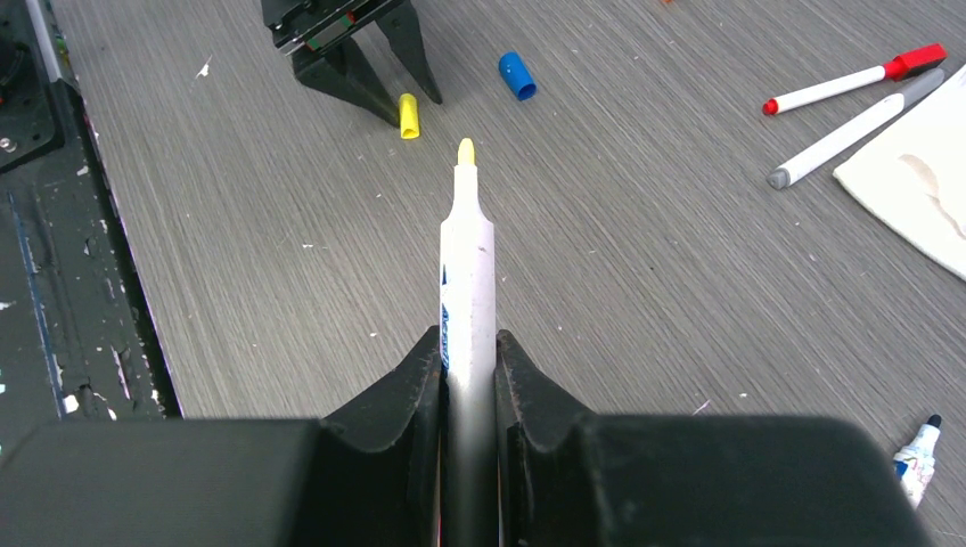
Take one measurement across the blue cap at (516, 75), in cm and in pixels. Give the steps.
Physical size ≈ 3.3 cm
Edge pixels: (504, 54), (528, 97)
Apparent size = √((528 - 504)² + (97 - 54)²) = 49 px
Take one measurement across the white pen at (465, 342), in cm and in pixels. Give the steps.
Physical size ≈ 1.2 cm
Edge pixels: (441, 343), (496, 342)
Apparent size = √((496 - 441)² + (343 - 342)²) = 55 px
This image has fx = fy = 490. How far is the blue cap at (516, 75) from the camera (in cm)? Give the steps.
Depth = focal length × physical size / apparent size = 490 × 3.3 / 49 = 33.0 cm
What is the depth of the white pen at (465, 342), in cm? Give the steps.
Depth = focal length × physical size / apparent size = 490 × 1.2 / 55 = 10.7 cm
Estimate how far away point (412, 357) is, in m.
0.12
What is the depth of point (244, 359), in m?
0.31
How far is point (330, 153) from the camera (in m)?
0.35
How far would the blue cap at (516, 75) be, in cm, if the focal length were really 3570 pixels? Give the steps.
Depth = focal length × physical size / apparent size = 3570 × 3.3 / 49 = 240.4 cm
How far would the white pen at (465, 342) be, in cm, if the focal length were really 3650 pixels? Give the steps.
Depth = focal length × physical size / apparent size = 3650 × 1.2 / 55 = 79.6 cm
